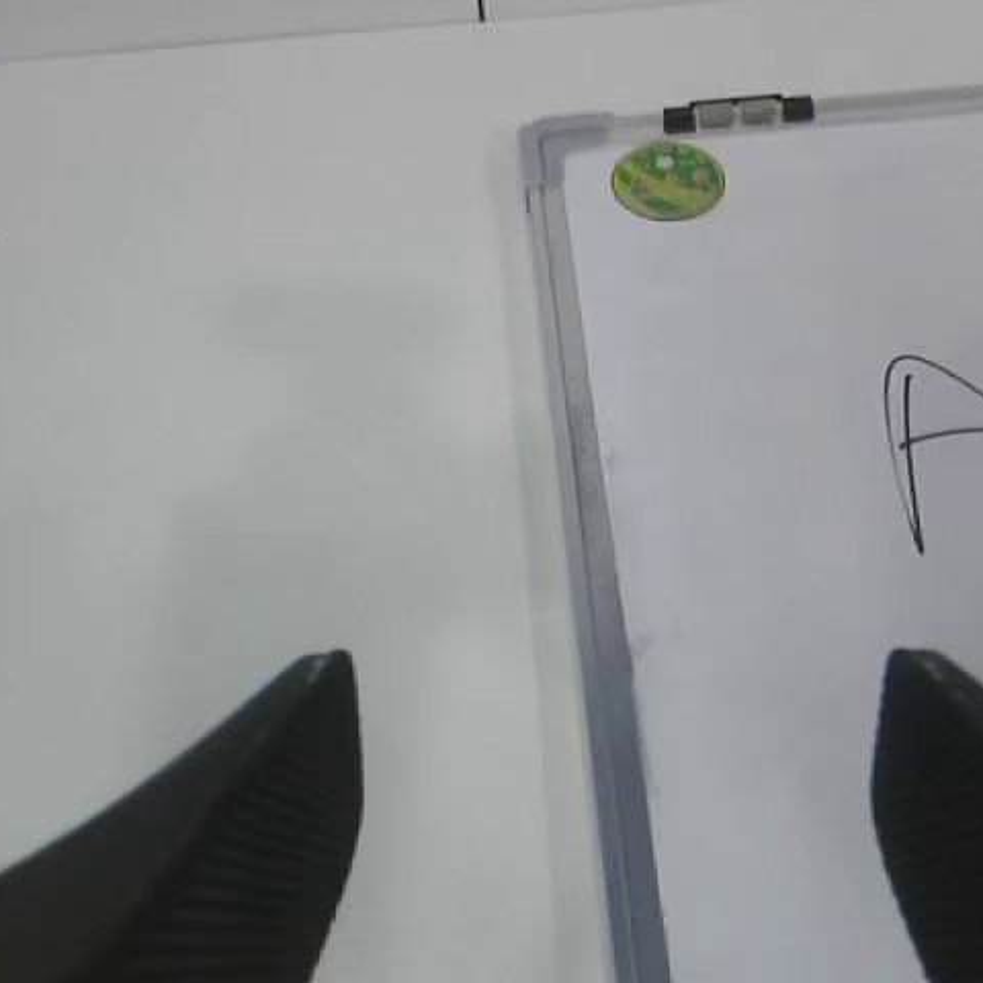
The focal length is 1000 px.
the board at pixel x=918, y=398 approach depth from fingertips = 28.2 cm.
